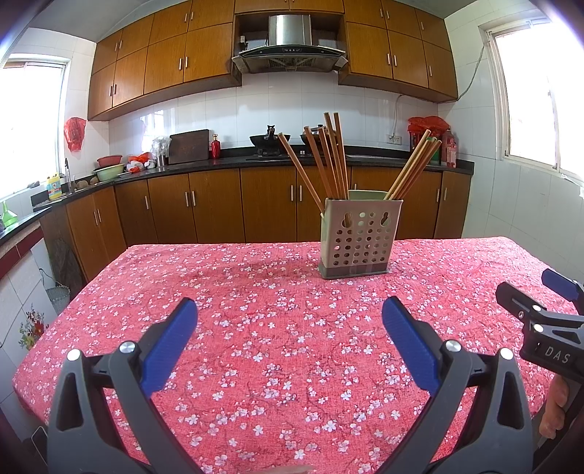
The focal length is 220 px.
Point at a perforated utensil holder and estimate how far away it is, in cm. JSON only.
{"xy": [357, 228], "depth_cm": 35.3}
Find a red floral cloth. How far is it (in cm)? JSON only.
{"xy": [288, 370], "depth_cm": 21.5}
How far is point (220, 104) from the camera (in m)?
1.752
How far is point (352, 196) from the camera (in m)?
0.383
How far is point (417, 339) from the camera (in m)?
0.071
